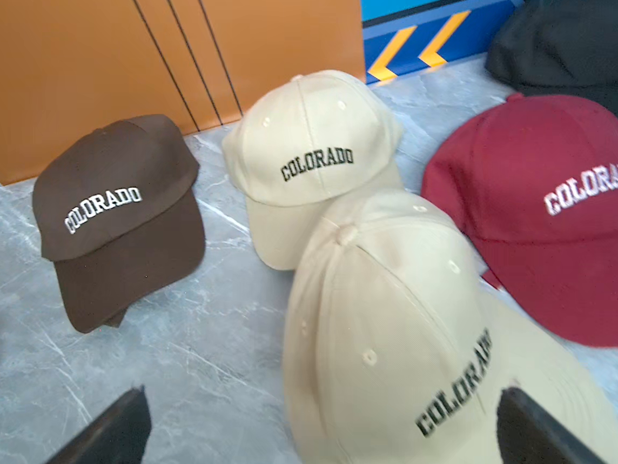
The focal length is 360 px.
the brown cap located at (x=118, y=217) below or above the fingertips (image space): above
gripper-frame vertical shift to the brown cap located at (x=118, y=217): 9.4cm down
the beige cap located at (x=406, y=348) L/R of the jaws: right
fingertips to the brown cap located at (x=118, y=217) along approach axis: 26.6cm
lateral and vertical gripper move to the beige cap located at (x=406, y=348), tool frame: 4.7cm right / 7.9cm down
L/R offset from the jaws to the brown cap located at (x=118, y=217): 21.4cm left
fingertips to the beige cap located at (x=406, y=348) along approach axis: 9.1cm
